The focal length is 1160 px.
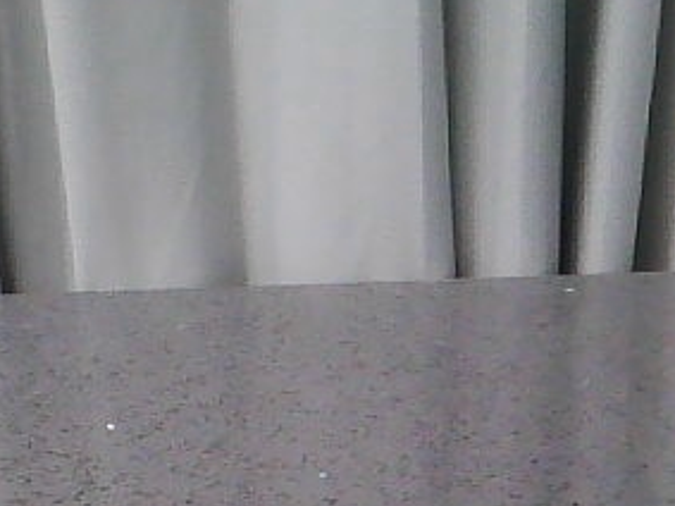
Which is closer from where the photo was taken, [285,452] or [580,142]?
[285,452]

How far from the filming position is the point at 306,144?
73.8cm

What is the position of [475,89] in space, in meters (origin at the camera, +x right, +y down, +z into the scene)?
(0.084, -0.099, 0.723)

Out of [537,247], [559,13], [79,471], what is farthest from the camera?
[537,247]

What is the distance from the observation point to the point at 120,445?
0.56 metres

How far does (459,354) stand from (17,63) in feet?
1.08

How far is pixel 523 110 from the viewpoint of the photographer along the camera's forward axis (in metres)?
0.71

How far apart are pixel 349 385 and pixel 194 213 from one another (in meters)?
0.19

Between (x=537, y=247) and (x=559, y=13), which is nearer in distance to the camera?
(x=559, y=13)

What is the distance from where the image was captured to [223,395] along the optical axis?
0.61 m

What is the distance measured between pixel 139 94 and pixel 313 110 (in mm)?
107

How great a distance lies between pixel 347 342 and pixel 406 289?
0.09 m

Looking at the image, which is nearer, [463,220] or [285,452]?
[285,452]

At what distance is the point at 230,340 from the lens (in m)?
0.68

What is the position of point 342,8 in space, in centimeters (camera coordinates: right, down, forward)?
(0.2, -14.4, 70.2)

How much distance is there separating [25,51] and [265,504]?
1.182 ft

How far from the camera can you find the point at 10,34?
72.6 cm

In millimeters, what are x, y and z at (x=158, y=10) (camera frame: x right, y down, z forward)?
(-107, -144, 706)

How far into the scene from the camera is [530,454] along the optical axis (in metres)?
0.54

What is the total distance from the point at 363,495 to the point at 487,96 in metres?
0.30

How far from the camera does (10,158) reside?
2.474ft

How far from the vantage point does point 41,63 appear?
2.378 feet

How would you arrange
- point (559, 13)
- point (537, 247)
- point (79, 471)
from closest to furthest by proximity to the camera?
point (79, 471) → point (559, 13) → point (537, 247)
